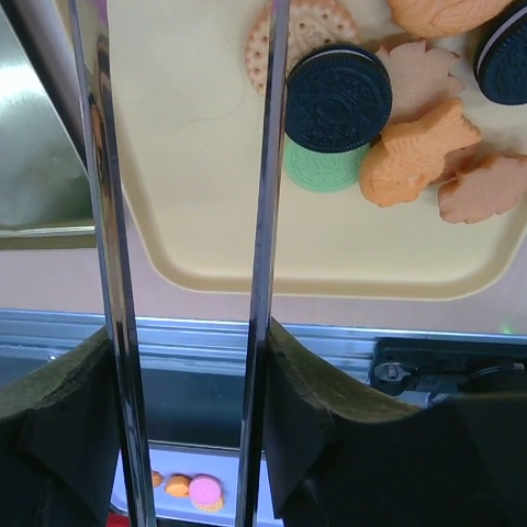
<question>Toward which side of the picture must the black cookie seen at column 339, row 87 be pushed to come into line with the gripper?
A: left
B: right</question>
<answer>A</answer>
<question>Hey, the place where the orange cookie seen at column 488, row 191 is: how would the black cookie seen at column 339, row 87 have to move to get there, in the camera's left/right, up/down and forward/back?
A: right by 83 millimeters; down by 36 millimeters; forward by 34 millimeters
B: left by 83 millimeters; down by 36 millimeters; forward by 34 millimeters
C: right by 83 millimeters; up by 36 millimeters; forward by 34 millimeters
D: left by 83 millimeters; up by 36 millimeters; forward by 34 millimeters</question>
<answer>A</answer>
